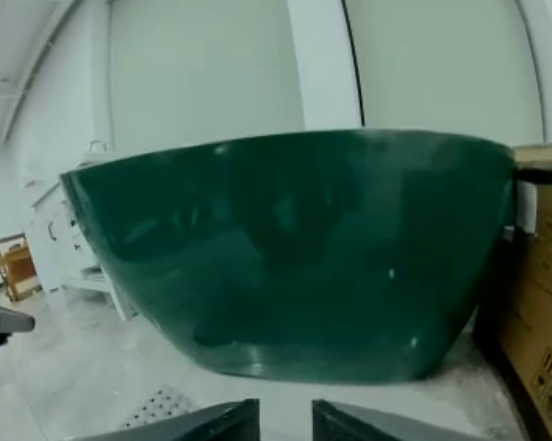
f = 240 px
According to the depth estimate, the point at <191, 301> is 0.468 m from the camera.
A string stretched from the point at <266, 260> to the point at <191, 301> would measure 0.208 m.
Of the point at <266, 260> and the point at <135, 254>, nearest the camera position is the point at <266, 260>.
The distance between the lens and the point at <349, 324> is 0.395 m.
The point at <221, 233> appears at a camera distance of 0.398 m.
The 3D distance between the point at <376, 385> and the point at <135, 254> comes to 0.629 m.
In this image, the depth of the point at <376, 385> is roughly 0.440 m.
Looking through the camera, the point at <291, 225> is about 0.368 m away.
